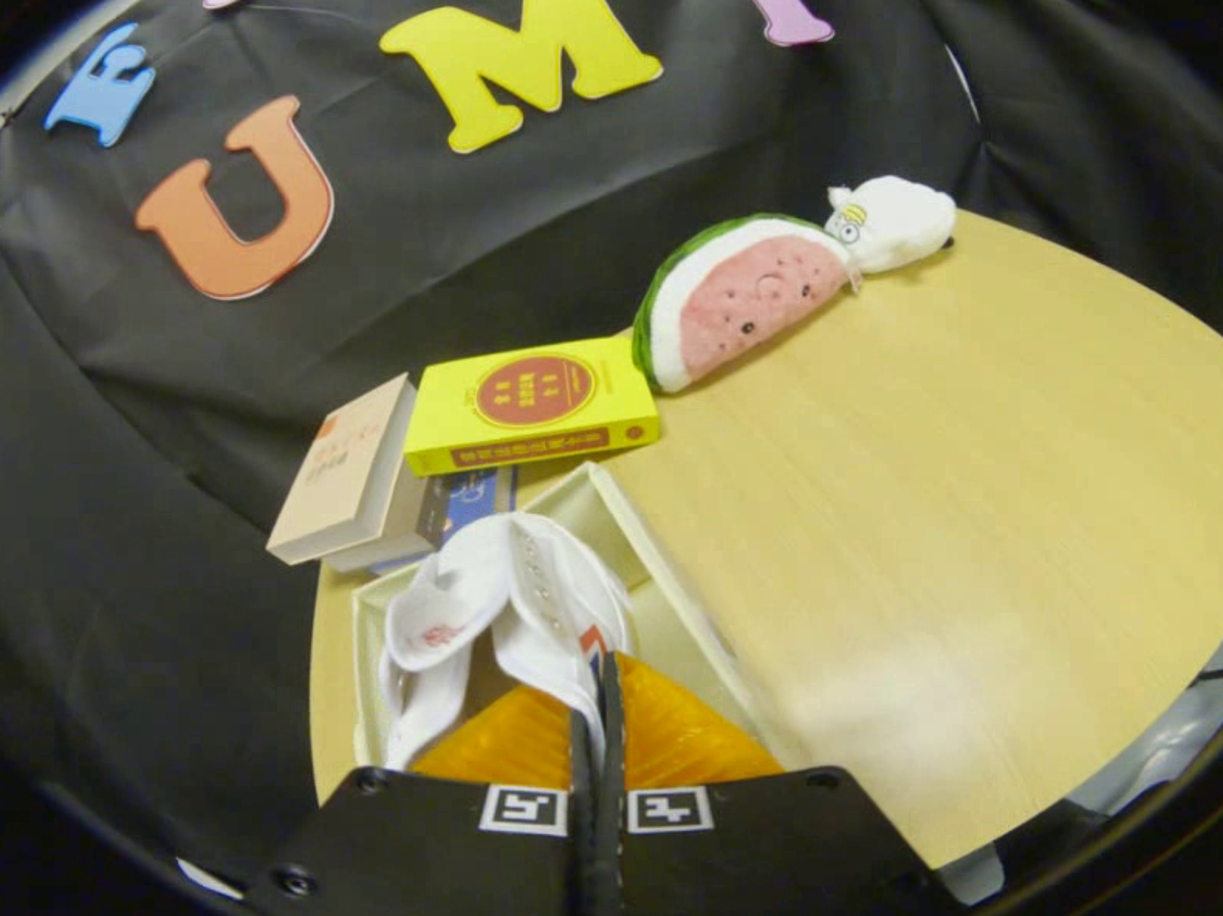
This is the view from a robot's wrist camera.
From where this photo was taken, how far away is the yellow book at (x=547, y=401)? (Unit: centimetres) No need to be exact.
53 cm
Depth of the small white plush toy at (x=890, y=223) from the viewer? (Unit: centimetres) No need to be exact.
49 cm
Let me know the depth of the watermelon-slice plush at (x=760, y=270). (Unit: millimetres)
495 mm
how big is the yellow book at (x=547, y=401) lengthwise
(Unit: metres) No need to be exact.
0.26 m
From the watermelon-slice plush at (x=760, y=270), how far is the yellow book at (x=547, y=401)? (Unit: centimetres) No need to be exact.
28 cm
